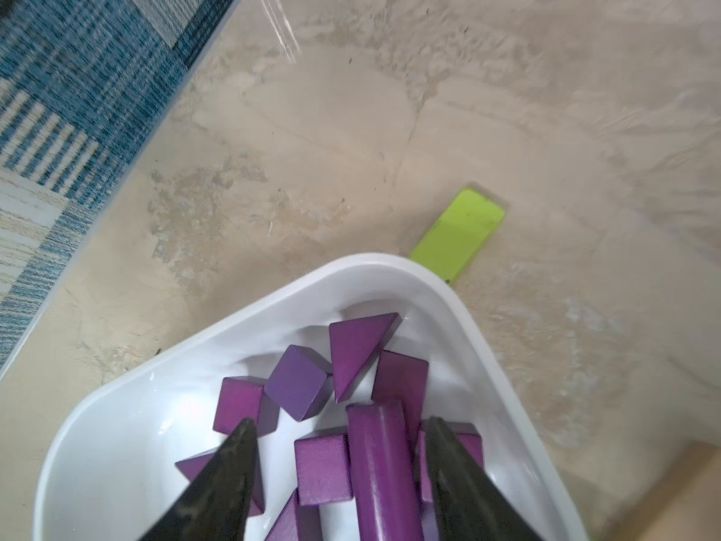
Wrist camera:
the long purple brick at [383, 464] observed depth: 153mm
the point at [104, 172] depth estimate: 350mm
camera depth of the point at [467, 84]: 240mm
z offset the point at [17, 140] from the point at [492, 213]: 79mm
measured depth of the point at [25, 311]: 333mm
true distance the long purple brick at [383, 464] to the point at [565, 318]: 129mm
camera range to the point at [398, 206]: 227mm
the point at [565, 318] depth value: 185mm
